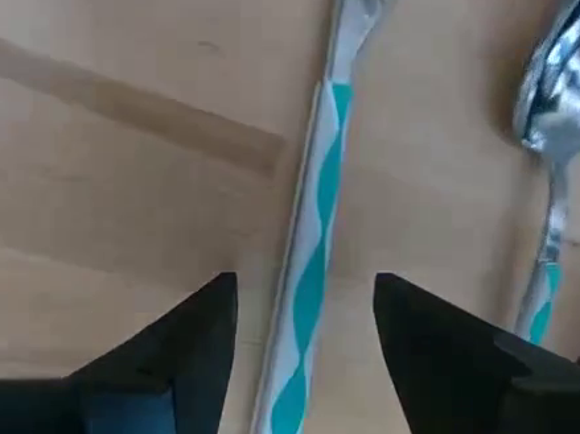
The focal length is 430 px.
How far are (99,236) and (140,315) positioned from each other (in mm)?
24

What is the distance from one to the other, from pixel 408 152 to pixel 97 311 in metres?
0.091

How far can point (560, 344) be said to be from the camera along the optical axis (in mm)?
151

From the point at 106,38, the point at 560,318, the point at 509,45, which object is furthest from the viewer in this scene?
the point at 560,318

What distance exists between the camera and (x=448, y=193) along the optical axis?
0.120 metres

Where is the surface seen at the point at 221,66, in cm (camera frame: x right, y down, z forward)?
(-1.5, -3.4, 9.5)

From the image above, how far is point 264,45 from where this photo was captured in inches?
3.76

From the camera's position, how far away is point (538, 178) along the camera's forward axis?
0.126m

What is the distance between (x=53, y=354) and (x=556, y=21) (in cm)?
14.9

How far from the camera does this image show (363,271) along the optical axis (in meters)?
0.123

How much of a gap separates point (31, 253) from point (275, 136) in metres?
0.065

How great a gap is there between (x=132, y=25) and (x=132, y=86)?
0.040 feet

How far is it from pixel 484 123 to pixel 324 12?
52 mm

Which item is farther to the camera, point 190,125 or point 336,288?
point 336,288

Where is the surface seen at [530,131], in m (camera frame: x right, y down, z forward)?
(0.062, -0.022, 0.114)

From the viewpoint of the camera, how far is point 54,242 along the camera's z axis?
99 mm

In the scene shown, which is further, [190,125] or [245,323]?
[245,323]

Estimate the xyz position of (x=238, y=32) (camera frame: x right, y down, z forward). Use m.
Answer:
(-0.011, -0.040, 0.093)

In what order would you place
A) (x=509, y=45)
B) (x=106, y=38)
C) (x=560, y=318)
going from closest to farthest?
(x=106, y=38)
(x=509, y=45)
(x=560, y=318)

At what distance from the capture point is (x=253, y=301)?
0.118 meters

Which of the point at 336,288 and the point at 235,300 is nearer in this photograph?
the point at 235,300

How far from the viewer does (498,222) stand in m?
0.128

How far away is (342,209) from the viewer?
0.375 feet
